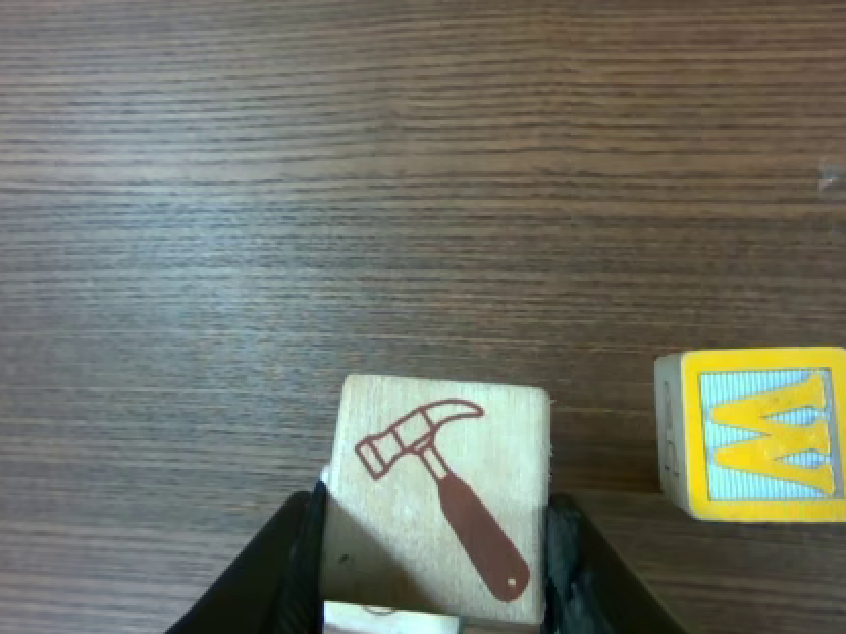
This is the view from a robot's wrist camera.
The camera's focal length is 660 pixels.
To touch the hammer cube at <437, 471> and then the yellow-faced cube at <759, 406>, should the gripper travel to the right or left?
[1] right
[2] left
1
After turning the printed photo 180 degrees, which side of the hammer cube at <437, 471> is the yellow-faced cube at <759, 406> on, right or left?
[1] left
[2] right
1
